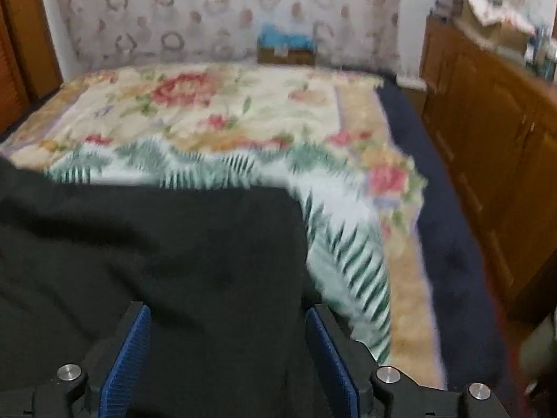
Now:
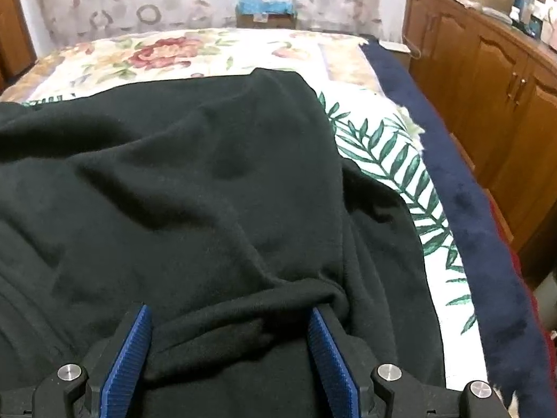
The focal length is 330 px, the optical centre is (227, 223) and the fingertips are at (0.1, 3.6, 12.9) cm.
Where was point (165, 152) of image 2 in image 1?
[172, 265]
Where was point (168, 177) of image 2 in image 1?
[172, 286]
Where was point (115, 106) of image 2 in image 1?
[136, 213]
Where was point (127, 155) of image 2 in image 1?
[143, 266]
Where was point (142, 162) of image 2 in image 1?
[153, 271]
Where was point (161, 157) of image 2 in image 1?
[168, 269]
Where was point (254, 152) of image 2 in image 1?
[239, 269]
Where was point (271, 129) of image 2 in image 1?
[254, 251]
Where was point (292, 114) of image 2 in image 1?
[271, 239]
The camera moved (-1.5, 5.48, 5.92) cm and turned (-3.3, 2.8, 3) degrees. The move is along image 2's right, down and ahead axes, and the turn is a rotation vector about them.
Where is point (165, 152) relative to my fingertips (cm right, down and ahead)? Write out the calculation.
Same point in image 1: (172, 265)
Lens distortion: small
With the camera's turn undone = (172, 265) rotated by (3.3, -2.8, -3) degrees = (157, 249)
Parallax in y = 249 - 152 = 97 px
Pixels from centre = 249 - 223 = 26 px
Depth = (focal length × move down - pixels from centre × move ahead) / parallax = (330 × 5.48 - 26 × 5.92) / 97 = (1808.4 - 153.92) / 97 = 1654.48 / 97 = 17.1 cm
Right of the camera = (x - centre x) × depth / focal length = (165 - 227) × 17.1 / 330 = -3.2 cm
Down from the camera = (y - centre y) × depth / focal length = (152 - 223) × 17.1 / 330 = -3.7 cm
Offset = (right, down, depth) - fingertips = (-3.2, -3.7, 17.1) - (0.1, 3.6, 12.9) = (-3.3, -7.3, 4.2) cm
Is that point where the fingertips would close? no
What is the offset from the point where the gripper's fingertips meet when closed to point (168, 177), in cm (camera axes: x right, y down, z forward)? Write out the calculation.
Same point in image 1: (172, 286)
Lens distortion: small
With the camera's turn undone = (172, 286) rotated by (3.3, -2.8, -3) degrees = (159, 270)
Parallax in y = 270 - 177 = 93 px
Pixels from centre = 270 - 223 = 47 px
Depth = (focal length × move down - pixels from centre × move ahead) / parallax = (330 × 5.48 - 47 × 5.92) / 93 = (1808.4 - 278.24) / 93 = 1530.16 / 93 = 16.5 cm
Right of the camera = (x - centre x) × depth / focal length = (168 - 227) × 16.5 / 330 = -3.0 cm
Down from the camera = (y - centre y) × depth / focal length = (177 - 223) × 16.5 / 330 = -2.3 cm
Offset = (right, down, depth) - fingertips = (-3.0, -2.3, 16.5) - (0.1, 3.6, 12.9) = (-3.1, -5.9, 3.6) cm
Is that point where the fingertips would close? no
